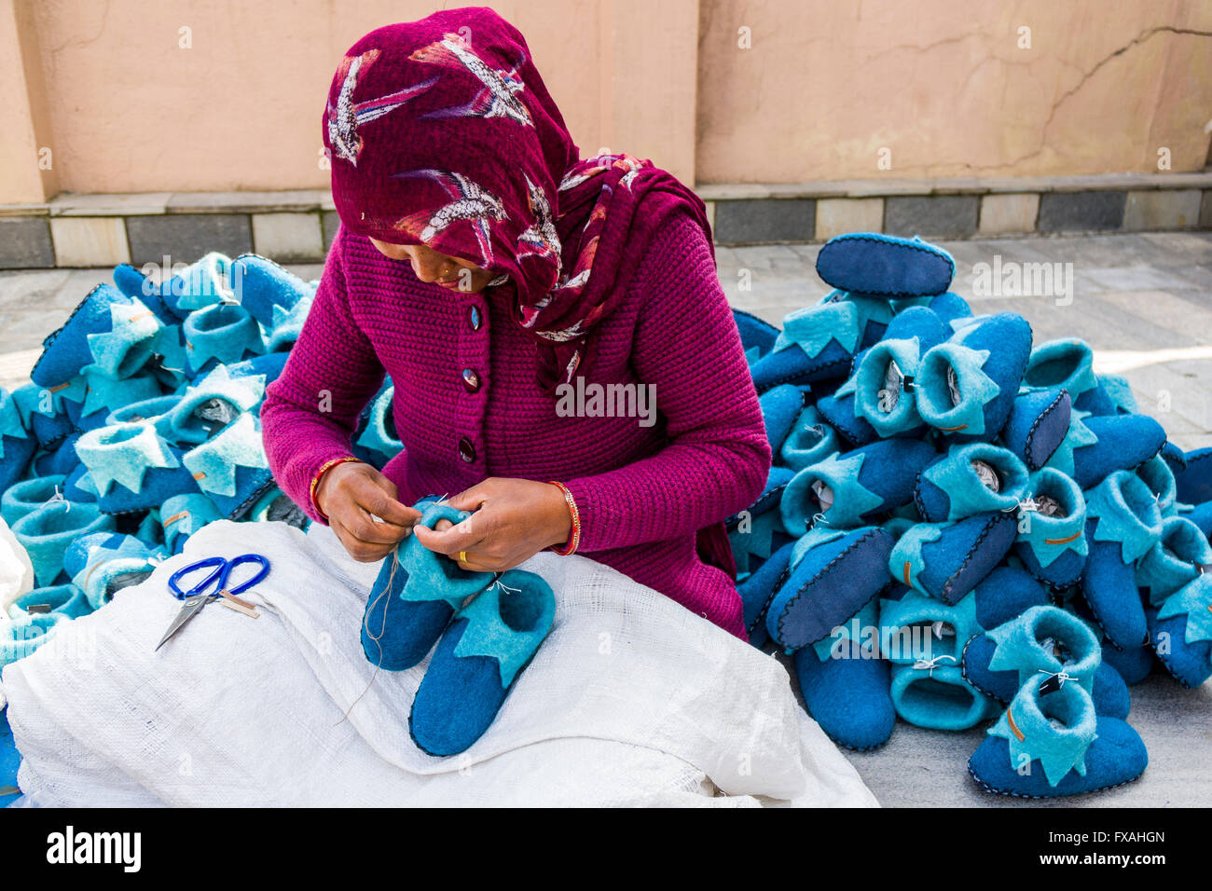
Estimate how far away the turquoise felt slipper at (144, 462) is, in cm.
202.9
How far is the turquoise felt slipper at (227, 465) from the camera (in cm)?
193.9
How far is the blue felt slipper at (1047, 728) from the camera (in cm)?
158.1
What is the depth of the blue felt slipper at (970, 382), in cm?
184.6
